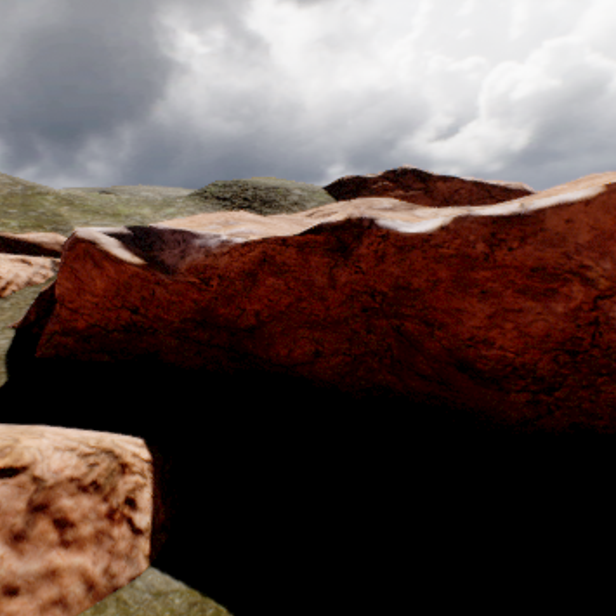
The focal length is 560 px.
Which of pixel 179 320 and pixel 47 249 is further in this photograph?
pixel 47 249

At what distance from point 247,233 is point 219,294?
7.82 ft

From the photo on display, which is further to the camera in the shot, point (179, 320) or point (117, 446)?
point (179, 320)

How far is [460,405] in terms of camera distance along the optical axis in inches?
751

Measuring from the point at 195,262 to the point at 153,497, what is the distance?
8.18 metres

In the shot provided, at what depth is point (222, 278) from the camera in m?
18.6

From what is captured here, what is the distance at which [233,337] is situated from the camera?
20.4m

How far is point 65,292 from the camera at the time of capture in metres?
20.8

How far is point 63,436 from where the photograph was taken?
1350cm

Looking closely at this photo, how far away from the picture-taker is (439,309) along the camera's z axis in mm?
16937

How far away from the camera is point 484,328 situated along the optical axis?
16.7 meters

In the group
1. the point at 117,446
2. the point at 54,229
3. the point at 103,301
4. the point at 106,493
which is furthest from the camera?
the point at 54,229

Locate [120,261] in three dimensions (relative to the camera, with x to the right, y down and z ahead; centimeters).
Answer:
(-693, -175, 1957)

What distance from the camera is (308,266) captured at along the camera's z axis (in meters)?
18.0

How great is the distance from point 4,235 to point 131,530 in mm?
29590

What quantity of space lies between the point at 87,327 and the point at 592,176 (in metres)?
19.8

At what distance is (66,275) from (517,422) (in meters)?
16.5

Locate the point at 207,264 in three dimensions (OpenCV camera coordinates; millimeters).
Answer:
(-3498, -1518, 18595)

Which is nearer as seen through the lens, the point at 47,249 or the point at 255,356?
the point at 255,356

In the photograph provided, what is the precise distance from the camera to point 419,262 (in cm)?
1647

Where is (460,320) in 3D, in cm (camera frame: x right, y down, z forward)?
(424, 28, 1681)

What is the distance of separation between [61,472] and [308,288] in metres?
9.36

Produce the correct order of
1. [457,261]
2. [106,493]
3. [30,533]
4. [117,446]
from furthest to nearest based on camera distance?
[457,261], [117,446], [106,493], [30,533]
